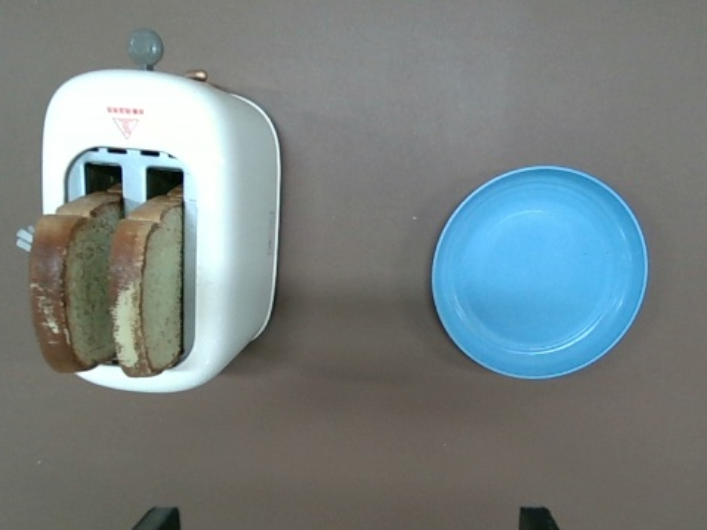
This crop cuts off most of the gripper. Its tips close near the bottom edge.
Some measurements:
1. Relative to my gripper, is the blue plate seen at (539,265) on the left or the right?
For alignment with the blue plate, the direction of travel is right.
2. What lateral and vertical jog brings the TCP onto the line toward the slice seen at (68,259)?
Before approaching the slice seen at (68,259), the arm must first move 17.2 centimetres to the left and 7.2 centimetres up.
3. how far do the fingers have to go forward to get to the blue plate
Counting only the direction the gripper points, the blue plate is ahead of the jaw tips by 38.8 centimetres.
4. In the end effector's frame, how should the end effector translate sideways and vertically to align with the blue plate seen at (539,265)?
To line the gripper up with the blue plate seen at (539,265) in its own frame, it should move 15.3 centimetres to the right and 6.4 centimetres up.
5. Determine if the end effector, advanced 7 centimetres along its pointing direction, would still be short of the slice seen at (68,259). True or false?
True.
